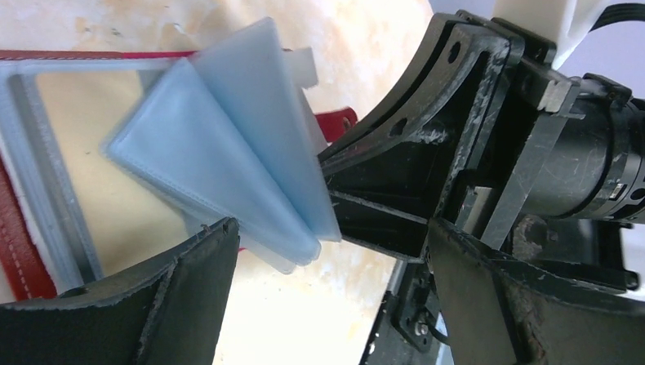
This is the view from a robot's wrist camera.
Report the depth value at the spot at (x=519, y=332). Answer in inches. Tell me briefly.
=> Depth: 3.0 inches.
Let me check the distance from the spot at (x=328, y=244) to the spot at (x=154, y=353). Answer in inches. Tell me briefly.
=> approx 6.8 inches
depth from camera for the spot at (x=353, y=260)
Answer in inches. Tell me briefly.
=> Maybe 10.6 inches.
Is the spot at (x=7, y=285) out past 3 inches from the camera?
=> yes
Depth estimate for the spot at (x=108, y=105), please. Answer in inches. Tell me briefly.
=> 5.6 inches or so.
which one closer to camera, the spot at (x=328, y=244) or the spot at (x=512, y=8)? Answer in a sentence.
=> The spot at (x=512, y=8) is the nearer one.
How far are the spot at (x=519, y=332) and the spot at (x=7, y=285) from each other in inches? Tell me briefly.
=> Straight line: 6.2 inches.
